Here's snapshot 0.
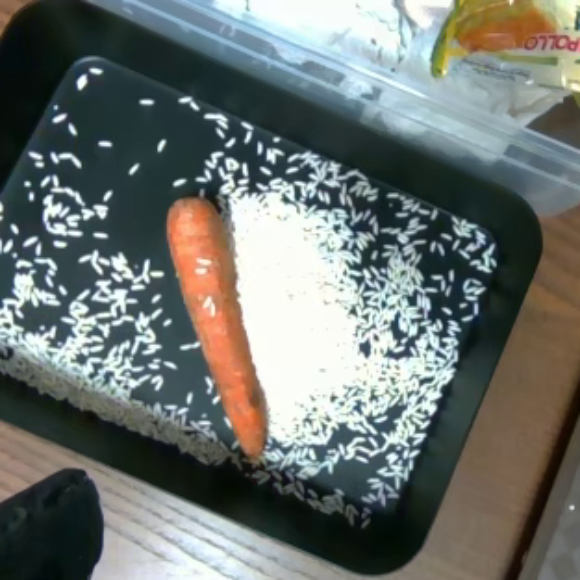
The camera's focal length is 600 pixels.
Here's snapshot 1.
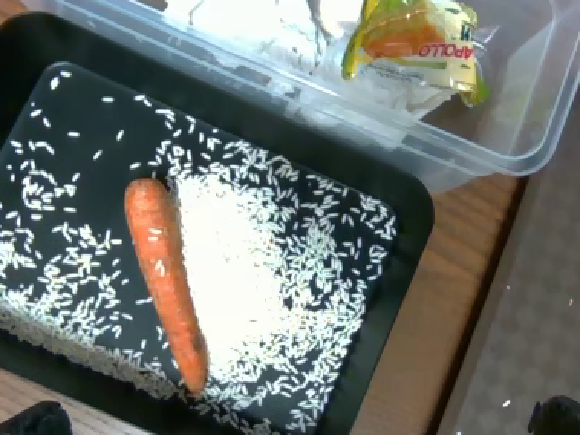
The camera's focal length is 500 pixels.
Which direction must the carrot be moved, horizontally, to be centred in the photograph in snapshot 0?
right

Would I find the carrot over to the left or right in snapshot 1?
left

